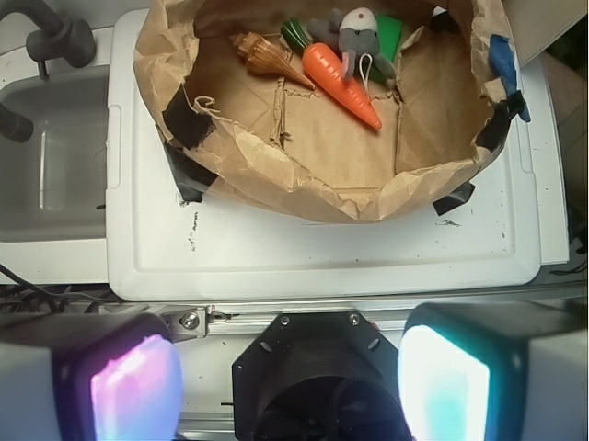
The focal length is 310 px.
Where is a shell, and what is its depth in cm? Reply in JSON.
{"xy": [267, 55], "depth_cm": 26.1}
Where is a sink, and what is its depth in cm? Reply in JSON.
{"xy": [51, 175], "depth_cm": 37.0}
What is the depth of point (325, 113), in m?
0.28
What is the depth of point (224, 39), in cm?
28.9
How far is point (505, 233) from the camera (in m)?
0.28
